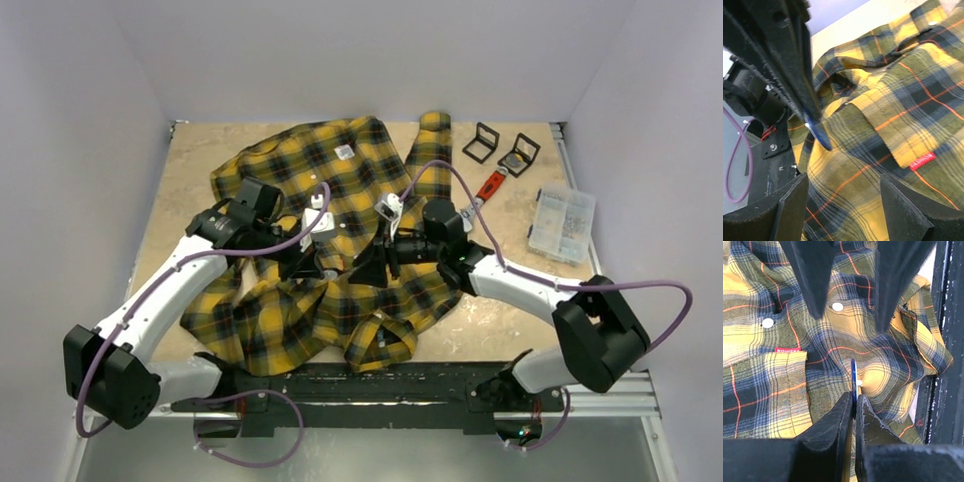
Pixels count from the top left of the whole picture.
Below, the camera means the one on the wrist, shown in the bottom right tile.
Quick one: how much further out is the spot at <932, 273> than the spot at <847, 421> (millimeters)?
252
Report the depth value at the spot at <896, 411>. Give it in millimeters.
269
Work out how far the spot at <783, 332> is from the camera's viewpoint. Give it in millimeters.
257
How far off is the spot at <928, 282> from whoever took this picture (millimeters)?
319
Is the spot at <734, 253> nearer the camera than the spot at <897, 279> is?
No
